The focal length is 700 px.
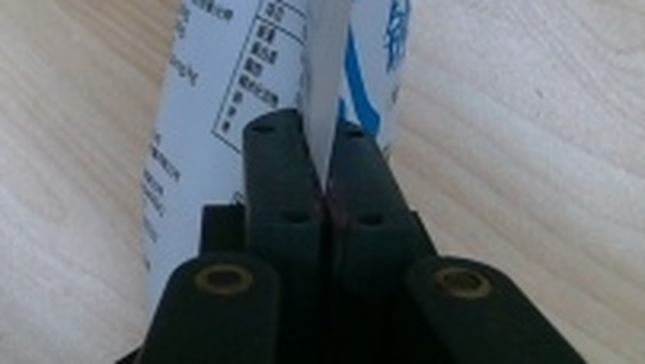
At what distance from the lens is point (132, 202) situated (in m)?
0.20

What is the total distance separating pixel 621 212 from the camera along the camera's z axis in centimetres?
22.6

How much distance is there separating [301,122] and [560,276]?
14.0 centimetres

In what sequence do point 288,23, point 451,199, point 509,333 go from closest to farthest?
point 509,333 → point 288,23 → point 451,199

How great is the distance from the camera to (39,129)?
0.638ft

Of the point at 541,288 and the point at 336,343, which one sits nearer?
the point at 336,343

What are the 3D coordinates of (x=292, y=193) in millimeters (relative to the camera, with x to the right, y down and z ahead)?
(-4, 1, 88)

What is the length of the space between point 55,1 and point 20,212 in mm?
63

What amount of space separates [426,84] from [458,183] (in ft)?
0.10

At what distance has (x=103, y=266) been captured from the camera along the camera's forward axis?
201mm

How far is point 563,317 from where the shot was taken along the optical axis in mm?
226

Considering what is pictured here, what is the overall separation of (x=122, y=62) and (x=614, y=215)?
0.16 metres

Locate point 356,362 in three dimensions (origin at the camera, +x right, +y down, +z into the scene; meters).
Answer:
(0.004, 0.021, 0.085)

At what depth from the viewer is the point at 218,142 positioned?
143 millimetres

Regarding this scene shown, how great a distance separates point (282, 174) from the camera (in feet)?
0.30

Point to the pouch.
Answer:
(320, 4)

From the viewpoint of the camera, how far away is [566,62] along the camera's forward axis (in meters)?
0.22

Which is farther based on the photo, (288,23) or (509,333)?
(288,23)
